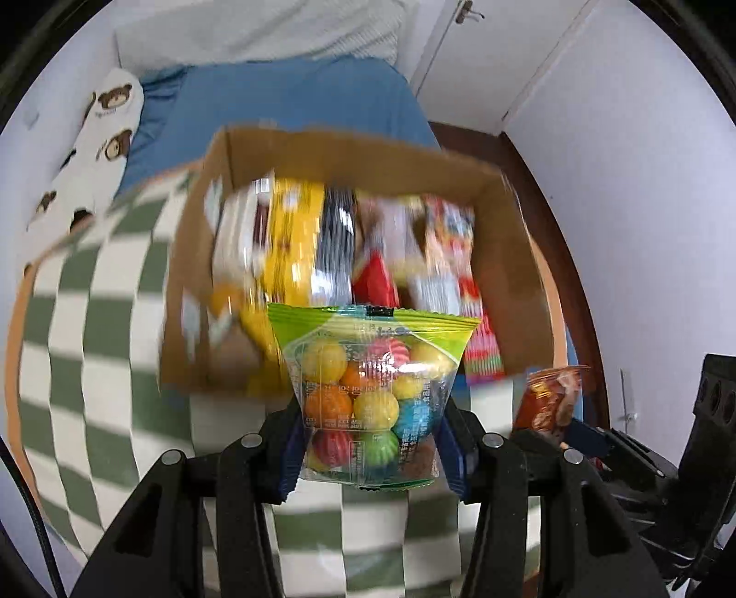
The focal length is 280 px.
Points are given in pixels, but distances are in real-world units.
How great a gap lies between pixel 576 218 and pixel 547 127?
642 millimetres

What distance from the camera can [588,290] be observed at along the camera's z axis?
1.315 meters

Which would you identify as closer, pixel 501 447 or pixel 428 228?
pixel 501 447

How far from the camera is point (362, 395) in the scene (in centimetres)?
8.7

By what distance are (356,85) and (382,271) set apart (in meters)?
1.085

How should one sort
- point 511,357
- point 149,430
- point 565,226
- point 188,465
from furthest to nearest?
point 565,226 > point 511,357 > point 149,430 > point 188,465

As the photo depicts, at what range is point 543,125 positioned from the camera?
1.290m

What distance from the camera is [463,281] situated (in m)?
0.316

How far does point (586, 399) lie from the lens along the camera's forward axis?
120.4cm

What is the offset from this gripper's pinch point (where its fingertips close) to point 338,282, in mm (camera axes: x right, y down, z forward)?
(-24, -56, 126)

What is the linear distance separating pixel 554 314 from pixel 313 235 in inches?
14.95

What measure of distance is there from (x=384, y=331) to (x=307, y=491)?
0.241 meters

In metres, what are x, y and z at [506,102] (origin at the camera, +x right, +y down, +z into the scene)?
(0.984, -1.412, 1.384)

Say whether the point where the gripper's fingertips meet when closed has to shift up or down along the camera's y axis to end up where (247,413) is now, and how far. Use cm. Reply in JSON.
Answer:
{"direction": "down", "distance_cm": 6.7}

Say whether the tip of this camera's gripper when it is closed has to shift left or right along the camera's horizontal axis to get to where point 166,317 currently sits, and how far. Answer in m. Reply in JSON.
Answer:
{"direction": "left", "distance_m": 0.123}

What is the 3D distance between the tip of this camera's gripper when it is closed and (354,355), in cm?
4.7

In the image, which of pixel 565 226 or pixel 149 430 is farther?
pixel 565 226

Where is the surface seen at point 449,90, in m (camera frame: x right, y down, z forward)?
(0.533, -1.366, 1.333)

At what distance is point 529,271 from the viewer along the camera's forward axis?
10.67 inches

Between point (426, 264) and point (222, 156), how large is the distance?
23.1 cm

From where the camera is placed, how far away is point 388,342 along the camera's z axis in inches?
3.43

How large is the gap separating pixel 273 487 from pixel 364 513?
0.816 feet

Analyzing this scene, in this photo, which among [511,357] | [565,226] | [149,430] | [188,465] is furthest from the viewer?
[565,226]

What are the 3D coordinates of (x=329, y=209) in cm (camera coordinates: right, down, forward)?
(-3.5, -9.5, 26.7)

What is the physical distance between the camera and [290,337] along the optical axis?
90 mm

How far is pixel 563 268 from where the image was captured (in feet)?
4.730

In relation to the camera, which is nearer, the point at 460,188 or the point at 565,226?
the point at 460,188
